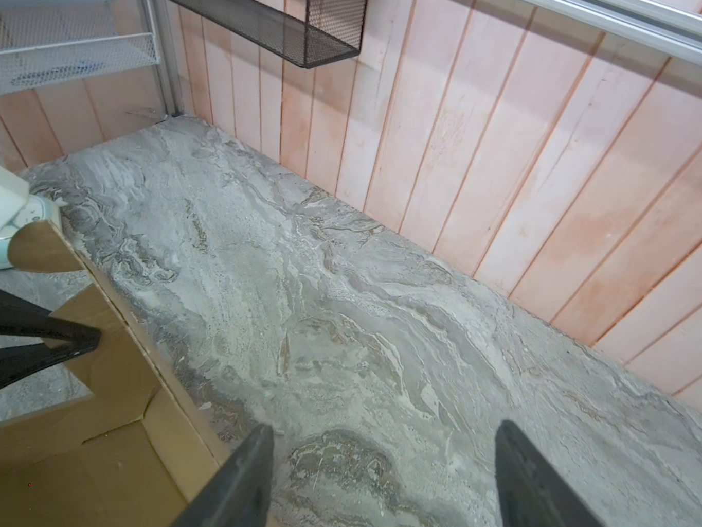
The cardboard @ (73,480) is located 346 mm from the end effector's fingertips.
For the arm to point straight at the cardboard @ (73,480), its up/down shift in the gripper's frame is 206 mm down.
